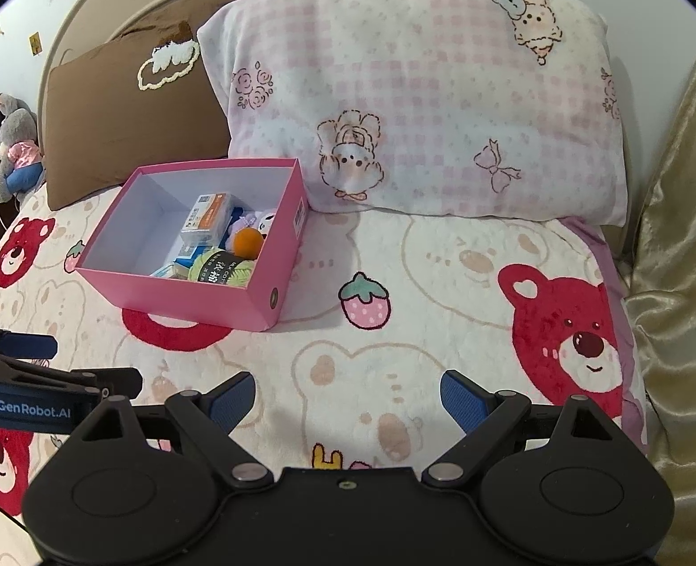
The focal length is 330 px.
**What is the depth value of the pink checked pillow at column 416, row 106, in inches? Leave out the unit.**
16.1

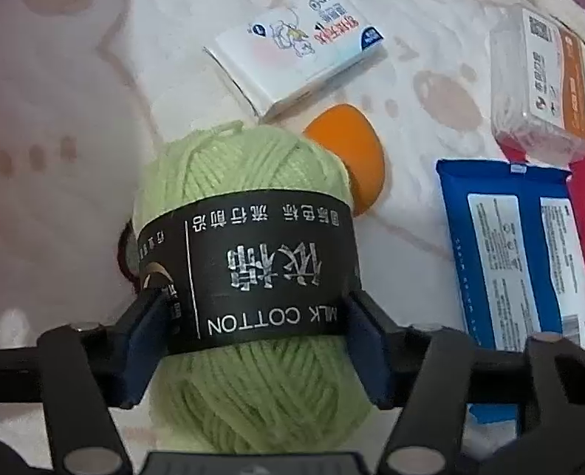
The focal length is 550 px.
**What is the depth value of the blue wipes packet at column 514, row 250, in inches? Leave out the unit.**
9.9

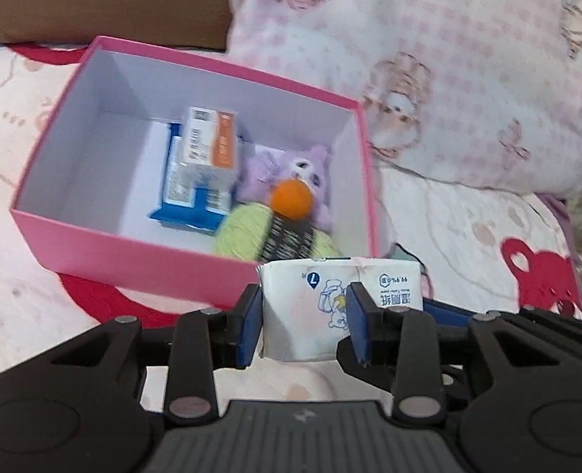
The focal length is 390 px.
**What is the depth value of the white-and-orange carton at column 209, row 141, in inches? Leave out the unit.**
14.6

